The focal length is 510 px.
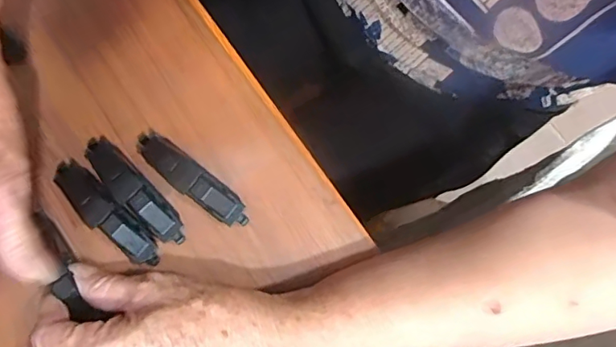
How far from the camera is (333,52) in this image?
17.09 inches

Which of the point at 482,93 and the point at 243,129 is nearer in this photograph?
the point at 243,129

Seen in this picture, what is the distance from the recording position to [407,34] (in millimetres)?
377

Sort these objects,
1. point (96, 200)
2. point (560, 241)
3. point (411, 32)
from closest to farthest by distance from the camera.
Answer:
point (560, 241) < point (96, 200) < point (411, 32)

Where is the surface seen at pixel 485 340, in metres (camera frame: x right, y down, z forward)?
(0.091, 0.085, 0.274)

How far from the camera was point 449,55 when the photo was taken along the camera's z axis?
37.7cm

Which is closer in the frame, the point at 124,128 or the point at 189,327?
the point at 189,327

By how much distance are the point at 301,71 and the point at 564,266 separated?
25.7cm

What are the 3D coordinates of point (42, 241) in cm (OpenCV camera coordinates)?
(-14.3, 3.6, 27.5)

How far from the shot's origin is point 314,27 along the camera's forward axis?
431 mm

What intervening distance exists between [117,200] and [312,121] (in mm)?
186

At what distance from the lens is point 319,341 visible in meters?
0.266

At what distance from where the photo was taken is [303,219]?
1.069ft

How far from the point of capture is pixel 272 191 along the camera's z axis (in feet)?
1.076

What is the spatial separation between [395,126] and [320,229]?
0.143 metres

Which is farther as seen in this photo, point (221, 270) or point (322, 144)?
point (322, 144)

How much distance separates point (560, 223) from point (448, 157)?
201 mm

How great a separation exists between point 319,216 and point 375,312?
7.7 centimetres

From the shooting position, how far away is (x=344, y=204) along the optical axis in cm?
32.7

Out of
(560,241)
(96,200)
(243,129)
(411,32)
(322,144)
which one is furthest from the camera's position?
(322,144)

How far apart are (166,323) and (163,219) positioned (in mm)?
68

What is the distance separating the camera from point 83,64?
0.324m

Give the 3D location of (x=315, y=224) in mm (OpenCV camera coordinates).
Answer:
(4, 31, 325)
